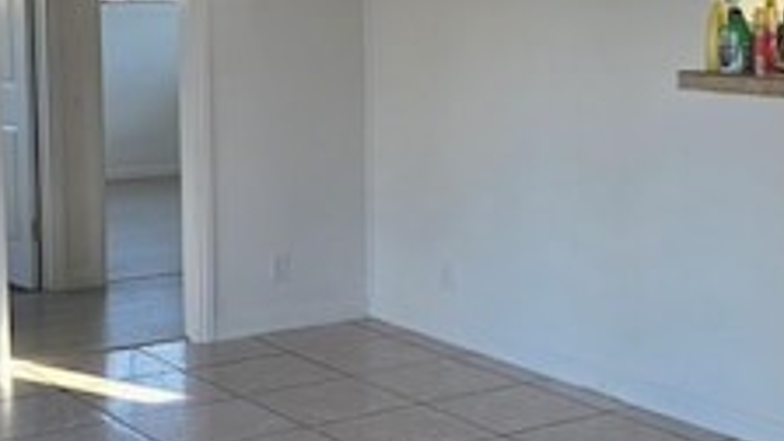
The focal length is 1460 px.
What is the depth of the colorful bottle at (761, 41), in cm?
420.5
